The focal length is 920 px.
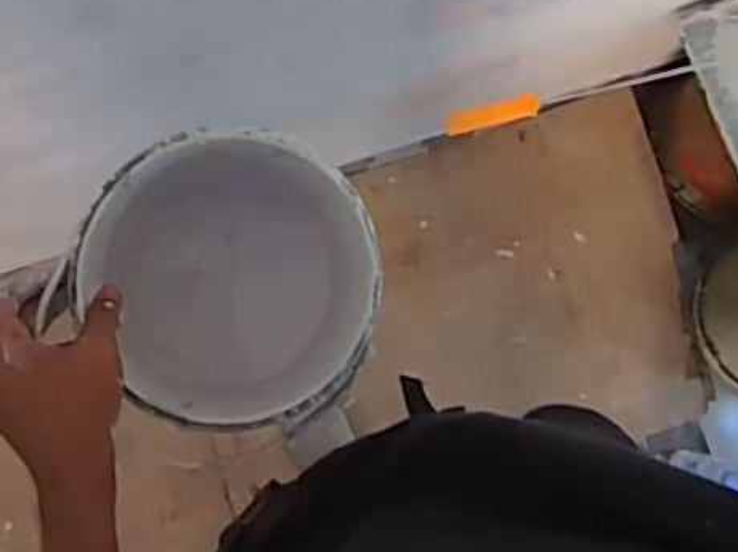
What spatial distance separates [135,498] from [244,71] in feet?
3.004

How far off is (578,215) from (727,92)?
436mm

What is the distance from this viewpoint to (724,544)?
316mm

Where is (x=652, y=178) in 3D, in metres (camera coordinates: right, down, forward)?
(0.550, -0.189, 1.780)

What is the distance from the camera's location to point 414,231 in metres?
1.805

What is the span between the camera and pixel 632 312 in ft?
5.886

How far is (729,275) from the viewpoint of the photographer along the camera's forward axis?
5.172ft

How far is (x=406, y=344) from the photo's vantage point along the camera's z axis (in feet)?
5.978

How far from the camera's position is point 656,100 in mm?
1772

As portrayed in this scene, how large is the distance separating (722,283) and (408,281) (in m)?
0.581

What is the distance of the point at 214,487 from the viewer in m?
1.727

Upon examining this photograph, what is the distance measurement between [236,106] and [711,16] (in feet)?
2.567

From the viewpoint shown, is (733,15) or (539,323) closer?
(733,15)

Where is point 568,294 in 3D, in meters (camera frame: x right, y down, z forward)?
(0.395, 0.036, 1.819)

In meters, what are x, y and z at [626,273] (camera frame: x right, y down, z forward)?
(0.504, -0.005, 1.795)

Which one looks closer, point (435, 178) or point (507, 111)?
point (507, 111)

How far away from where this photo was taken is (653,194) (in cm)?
177.9

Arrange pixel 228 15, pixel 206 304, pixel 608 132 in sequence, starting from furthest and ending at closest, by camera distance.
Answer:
1. pixel 608 132
2. pixel 228 15
3. pixel 206 304

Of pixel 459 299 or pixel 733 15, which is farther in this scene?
pixel 459 299

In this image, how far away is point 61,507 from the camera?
498 millimetres

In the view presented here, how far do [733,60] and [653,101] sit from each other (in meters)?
0.350

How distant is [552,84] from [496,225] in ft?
0.959

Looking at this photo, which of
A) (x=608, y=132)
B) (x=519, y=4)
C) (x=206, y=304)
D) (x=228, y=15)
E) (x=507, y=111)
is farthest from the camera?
(x=608, y=132)
